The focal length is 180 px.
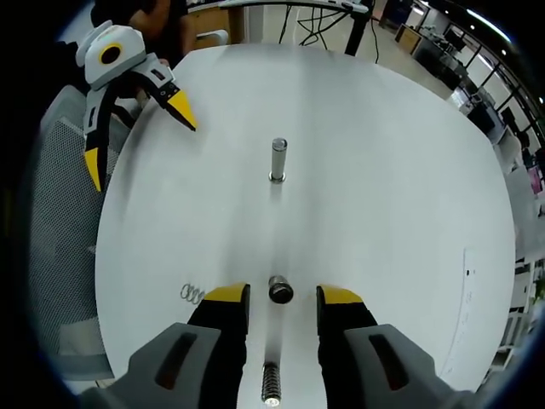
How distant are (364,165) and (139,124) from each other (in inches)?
13.46

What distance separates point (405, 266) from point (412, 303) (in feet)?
0.172

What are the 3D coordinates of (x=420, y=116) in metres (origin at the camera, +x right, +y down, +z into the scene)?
(0.290, -0.190, 0.249)

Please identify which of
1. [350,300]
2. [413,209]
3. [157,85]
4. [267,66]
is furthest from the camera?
[267,66]

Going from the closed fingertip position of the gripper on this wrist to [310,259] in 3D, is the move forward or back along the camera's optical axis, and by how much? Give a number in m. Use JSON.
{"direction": "forward", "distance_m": 0.039}

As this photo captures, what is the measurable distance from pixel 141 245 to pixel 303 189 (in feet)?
0.626

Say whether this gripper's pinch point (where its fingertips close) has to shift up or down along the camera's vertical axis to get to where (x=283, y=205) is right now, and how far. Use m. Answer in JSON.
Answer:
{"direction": "up", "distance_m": 0.065}

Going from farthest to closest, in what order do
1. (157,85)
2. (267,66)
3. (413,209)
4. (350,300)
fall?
(267,66)
(413,209)
(157,85)
(350,300)

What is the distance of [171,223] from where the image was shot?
16.6cm

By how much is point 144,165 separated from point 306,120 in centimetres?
22.1

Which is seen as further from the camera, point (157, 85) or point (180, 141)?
point (180, 141)

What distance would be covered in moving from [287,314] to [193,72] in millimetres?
414

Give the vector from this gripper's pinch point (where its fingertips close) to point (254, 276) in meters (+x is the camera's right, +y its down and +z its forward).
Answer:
(-0.027, 0.001, 0.032)

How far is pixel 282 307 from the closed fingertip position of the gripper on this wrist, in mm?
39

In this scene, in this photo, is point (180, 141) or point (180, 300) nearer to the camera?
point (180, 300)

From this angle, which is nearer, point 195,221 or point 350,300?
point 350,300

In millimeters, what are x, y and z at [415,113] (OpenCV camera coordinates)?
(274, -191, 249)

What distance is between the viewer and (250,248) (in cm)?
16.5

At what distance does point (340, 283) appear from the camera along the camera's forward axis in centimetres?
15.9

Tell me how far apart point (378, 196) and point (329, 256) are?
0.304ft

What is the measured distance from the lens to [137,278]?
14.5cm

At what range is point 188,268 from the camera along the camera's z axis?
0.155 metres

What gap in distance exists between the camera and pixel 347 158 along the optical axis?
199mm

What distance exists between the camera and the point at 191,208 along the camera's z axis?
172mm

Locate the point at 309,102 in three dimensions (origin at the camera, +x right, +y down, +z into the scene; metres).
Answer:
(0.043, -0.151, 0.224)

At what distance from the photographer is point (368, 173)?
19.5cm

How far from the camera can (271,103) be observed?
219mm
